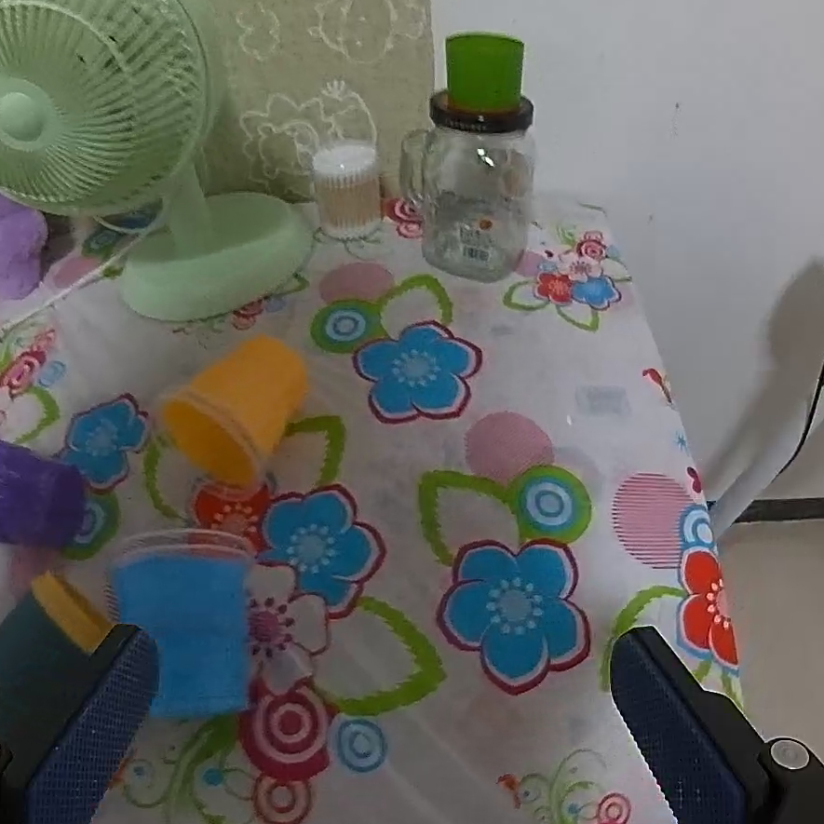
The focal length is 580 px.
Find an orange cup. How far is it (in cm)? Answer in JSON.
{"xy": [225, 420], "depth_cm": 28.3}
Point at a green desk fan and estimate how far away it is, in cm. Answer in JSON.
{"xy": [70, 59], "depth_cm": 20.9}
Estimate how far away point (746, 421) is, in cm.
77.3
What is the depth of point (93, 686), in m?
0.09
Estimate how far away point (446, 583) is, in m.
0.30
